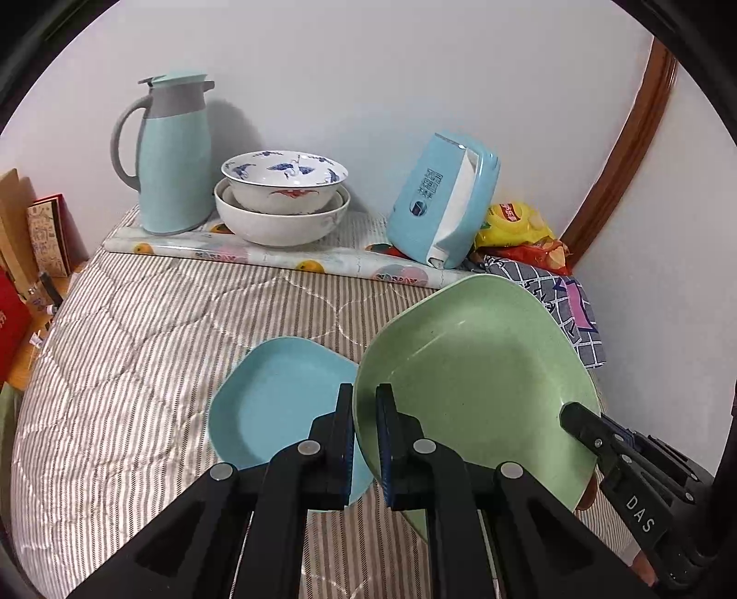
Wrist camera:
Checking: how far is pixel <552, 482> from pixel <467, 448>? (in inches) Approximately 2.6 in.
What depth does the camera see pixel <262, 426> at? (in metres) 0.222 m from the camera.
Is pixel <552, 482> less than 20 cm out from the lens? yes
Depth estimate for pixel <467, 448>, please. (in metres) It's 0.138 m away.
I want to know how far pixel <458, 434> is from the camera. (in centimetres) Close to 14.0 cm.
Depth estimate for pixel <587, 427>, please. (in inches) Estimated at 4.7 in.
